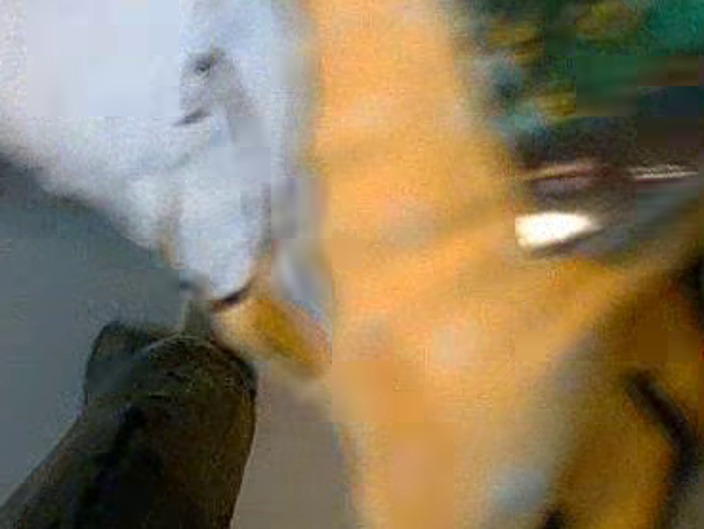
The spot at pixel 472,407 lies at roughly 13.8 cm from the camera.
Measured point to point, the spot at pixel 472,407 and the spot at pixel 645,348 are 3.4 cm apart.
The depth of the spot at pixel 367,344 is 16.6 cm.
From the lens, the spot at pixel 258,169 is about 26.6 cm away.
Measured from the camera, the spot at pixel 437,243 is 15.5 cm away.
